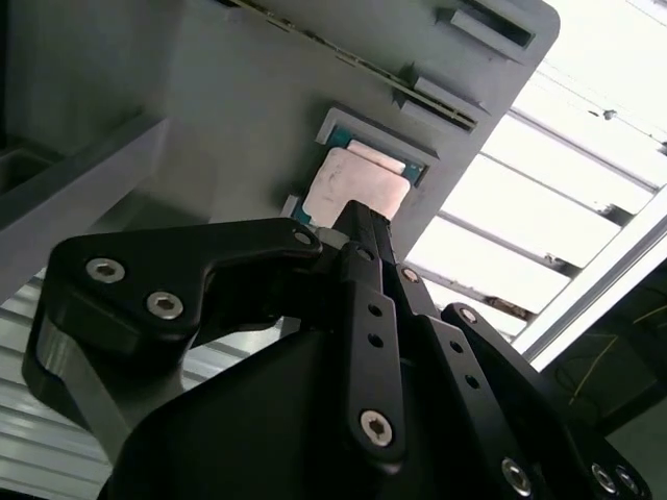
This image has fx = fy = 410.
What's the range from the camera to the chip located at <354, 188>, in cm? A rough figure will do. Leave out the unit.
20
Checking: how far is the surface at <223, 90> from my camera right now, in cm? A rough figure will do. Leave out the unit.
19
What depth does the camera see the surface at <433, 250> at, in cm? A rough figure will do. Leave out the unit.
24
